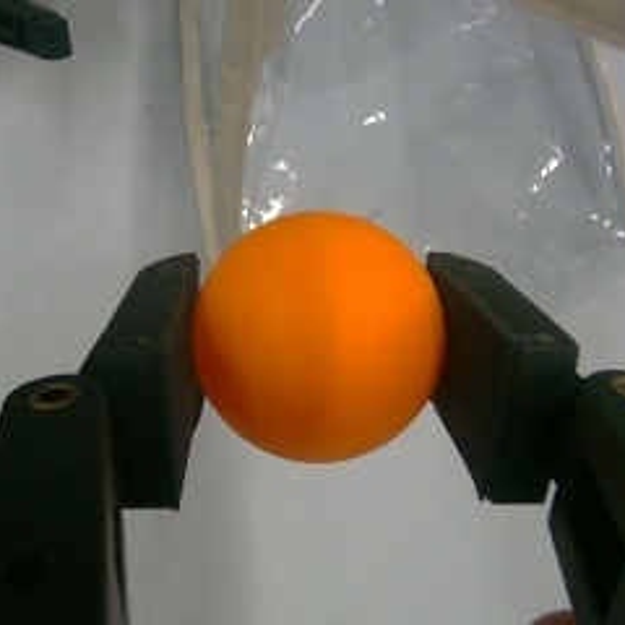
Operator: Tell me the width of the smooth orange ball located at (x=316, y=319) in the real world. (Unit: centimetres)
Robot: approximately 4.2 centimetres
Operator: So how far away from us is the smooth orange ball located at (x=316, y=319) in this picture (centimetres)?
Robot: approximately 8.7 centimetres
